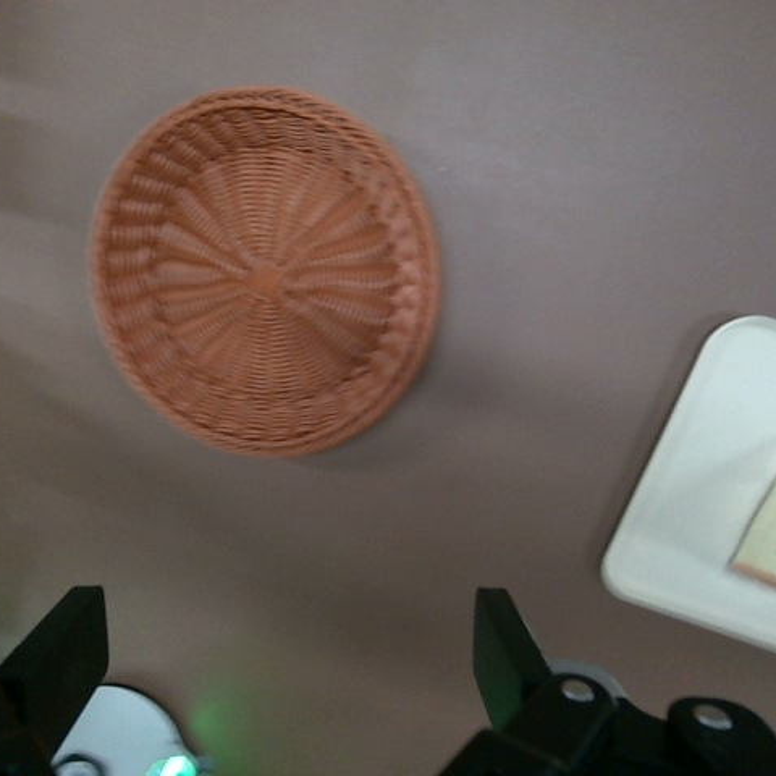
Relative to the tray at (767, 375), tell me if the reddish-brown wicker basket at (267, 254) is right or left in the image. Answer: Left.
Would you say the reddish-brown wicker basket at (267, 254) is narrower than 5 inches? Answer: No.
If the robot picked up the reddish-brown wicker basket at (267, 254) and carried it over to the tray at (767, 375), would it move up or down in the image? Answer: Down.
